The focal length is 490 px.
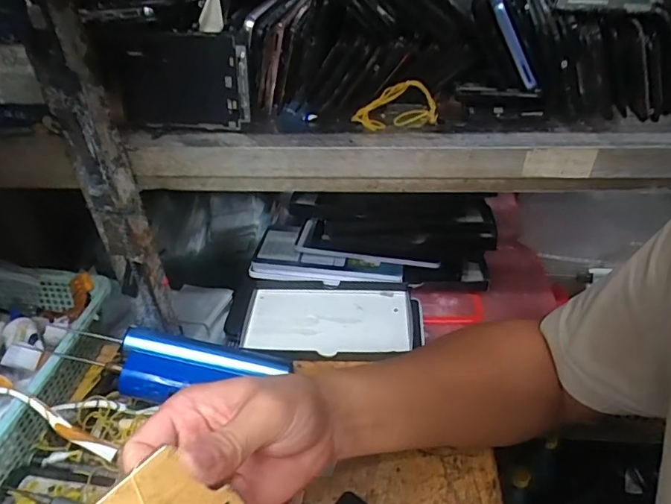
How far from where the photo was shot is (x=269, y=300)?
550mm

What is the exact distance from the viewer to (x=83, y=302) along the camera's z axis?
0.51 meters

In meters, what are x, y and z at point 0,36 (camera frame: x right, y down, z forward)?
(-0.251, -0.162, 0.367)

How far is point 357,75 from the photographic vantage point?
0.38 metres

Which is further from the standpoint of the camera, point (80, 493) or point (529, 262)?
point (529, 262)

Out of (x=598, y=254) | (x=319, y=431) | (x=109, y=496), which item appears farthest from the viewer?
(x=598, y=254)

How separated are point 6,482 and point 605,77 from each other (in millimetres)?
558

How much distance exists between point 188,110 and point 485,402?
327mm

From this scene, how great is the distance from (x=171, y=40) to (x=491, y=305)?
1.442 feet

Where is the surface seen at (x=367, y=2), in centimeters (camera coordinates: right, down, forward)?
(2.4, -18.6, 36.5)

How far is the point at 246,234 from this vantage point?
789 mm

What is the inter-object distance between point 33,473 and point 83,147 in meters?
0.27

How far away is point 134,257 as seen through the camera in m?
0.40

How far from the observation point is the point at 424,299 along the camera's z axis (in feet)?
1.94

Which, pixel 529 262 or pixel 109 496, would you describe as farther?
pixel 529 262

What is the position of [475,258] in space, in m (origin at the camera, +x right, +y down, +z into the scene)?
(0.160, 0.007, 0.560)

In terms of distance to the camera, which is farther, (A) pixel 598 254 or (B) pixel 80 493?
(A) pixel 598 254

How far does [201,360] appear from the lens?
1.446 feet

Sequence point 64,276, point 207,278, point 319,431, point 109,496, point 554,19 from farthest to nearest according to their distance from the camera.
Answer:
point 207,278 → point 64,276 → point 554,19 → point 319,431 → point 109,496

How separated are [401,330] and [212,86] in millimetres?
298

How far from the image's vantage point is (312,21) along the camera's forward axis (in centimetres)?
38.1

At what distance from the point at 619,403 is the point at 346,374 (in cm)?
20.4

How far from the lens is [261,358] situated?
45.8cm
